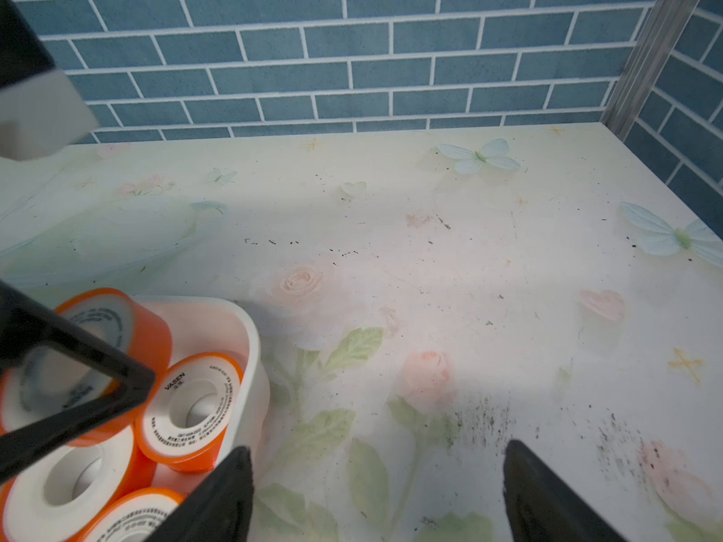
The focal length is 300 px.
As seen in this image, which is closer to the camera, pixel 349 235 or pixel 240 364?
pixel 240 364

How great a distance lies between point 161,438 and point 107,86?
1.845 ft

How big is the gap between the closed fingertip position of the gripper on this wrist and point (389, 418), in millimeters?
135

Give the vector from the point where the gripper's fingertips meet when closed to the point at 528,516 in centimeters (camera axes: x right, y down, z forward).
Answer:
(3.9, 0.5, -1.9)

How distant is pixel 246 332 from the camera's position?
7.90 inches

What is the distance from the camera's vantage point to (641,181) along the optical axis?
0.386 m

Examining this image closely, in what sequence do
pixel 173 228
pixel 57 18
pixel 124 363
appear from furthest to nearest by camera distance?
pixel 57 18 > pixel 173 228 > pixel 124 363

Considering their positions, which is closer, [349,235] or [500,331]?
[500,331]

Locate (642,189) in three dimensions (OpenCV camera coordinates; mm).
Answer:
(352, -95, 375)

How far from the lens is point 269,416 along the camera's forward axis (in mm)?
225

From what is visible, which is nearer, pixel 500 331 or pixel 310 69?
pixel 500 331

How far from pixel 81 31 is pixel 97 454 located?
1.811 ft

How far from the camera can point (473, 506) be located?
18.1 cm

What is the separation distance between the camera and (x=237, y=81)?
1.634 ft

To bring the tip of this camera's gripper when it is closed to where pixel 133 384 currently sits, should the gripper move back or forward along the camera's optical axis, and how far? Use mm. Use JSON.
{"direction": "forward", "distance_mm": 42}

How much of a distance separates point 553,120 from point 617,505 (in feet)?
1.753

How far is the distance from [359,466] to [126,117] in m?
0.642

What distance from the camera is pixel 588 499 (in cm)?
18.0

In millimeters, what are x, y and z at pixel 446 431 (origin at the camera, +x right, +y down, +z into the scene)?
(60, 106, 211)

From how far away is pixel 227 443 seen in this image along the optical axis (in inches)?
6.19

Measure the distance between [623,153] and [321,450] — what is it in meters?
0.537

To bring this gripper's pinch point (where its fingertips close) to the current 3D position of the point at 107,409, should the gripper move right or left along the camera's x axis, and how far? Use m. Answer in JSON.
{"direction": "left", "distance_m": 0.108}

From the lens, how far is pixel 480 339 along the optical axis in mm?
255

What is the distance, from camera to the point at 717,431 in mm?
198

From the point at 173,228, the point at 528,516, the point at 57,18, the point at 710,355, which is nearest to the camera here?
the point at 528,516

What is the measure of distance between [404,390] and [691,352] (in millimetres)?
234

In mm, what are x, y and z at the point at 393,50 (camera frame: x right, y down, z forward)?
(48, -303, 460)
